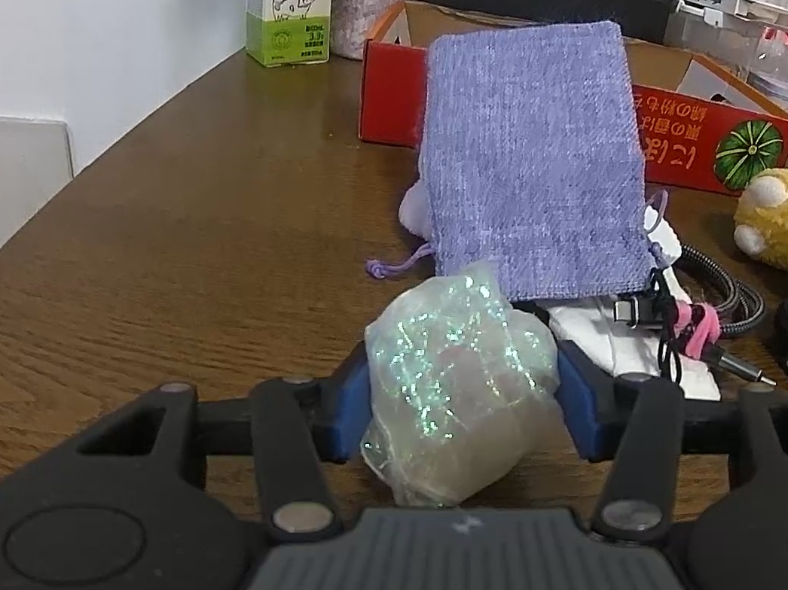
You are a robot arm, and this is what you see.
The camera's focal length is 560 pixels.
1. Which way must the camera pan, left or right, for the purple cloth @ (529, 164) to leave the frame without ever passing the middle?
Left
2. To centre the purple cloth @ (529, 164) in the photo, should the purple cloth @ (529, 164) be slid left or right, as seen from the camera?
Left
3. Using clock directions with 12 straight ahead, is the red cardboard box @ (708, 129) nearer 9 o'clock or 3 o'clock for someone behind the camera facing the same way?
3 o'clock
